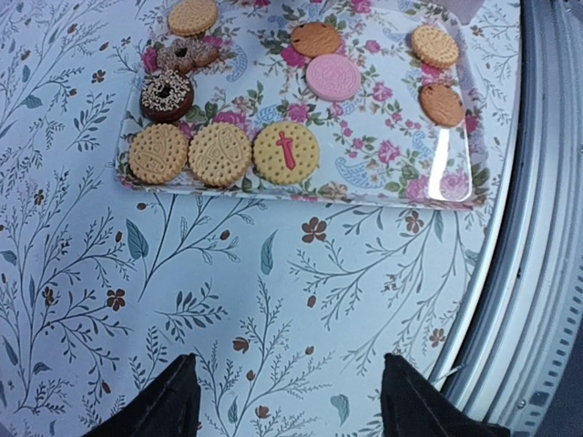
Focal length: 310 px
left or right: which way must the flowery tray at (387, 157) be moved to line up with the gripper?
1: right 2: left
2

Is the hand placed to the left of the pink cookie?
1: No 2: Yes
2

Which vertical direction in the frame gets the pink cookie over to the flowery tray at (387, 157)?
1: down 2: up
1

